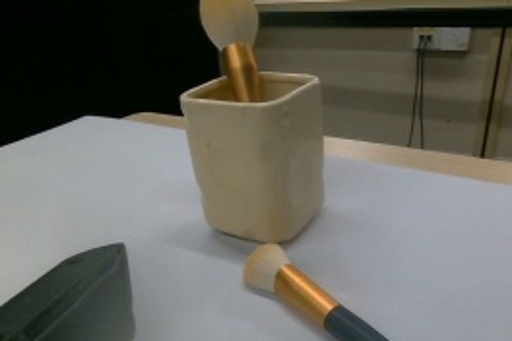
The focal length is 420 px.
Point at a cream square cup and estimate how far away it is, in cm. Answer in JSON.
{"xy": [255, 140], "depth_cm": 26.7}
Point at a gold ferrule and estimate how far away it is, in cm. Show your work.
Pixel: (301, 293)
Edge pixels: (293, 307), (314, 282)
Size in the image = sqrt((314 - 293)**2 + (307 - 282)**2) = 33 px
Real size ~ 2.0 cm
Depth = focal length * real size / size in the image = 420 * 2.0 / 33 = 25.5 cm
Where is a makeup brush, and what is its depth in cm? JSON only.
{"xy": [272, 274], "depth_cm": 26.4}
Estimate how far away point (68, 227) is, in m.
0.367
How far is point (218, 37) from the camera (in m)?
0.307
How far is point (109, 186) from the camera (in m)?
0.431
